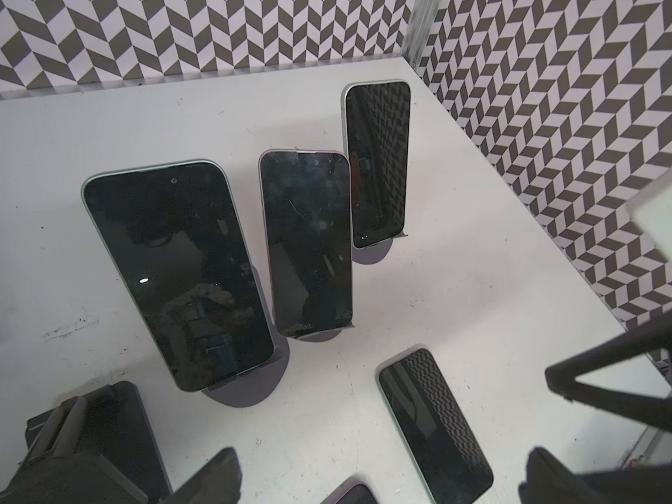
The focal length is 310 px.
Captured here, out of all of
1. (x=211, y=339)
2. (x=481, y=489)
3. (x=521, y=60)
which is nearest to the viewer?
(x=211, y=339)

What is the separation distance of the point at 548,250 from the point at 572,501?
0.492 metres

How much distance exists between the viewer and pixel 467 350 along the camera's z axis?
35.5cm

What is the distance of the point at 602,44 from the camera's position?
0.416m

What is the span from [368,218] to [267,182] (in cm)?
12.8

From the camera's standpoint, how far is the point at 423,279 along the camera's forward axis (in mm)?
397

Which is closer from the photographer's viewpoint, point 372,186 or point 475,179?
point 372,186

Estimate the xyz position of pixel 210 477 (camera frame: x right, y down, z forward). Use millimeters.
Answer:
(-31, 52, 77)

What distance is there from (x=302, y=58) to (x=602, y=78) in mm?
473

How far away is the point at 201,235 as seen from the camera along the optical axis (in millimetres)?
221

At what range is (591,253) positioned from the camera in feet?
1.592

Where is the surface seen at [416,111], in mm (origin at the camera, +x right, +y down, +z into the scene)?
(152, -235, 580)

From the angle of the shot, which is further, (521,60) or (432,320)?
(521,60)

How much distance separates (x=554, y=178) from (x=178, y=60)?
613 millimetres

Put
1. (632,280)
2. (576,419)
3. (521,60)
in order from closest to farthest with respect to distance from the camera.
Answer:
(576,419)
(632,280)
(521,60)

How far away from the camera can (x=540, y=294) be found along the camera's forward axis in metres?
0.414

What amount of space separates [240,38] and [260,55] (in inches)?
1.52

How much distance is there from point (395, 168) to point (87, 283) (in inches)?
12.60

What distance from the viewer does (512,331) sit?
37.7cm

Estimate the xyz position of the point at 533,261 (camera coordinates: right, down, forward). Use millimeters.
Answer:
(300, 13, 443)

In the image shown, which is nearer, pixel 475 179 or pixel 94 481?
pixel 94 481

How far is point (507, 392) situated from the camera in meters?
0.335

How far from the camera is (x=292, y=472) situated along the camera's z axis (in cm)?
26.9
